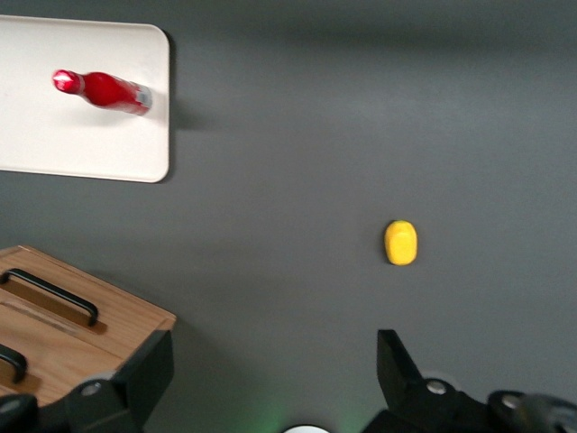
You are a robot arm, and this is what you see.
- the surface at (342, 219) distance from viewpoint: 63.0 cm.
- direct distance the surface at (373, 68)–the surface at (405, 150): 14.7 cm.
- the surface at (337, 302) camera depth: 66.2 cm.
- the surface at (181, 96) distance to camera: 60.5 cm.
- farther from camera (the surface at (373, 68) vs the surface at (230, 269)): The surface at (230, 269).
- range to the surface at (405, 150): 59.8 cm.
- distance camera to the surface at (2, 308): 50.8 cm.
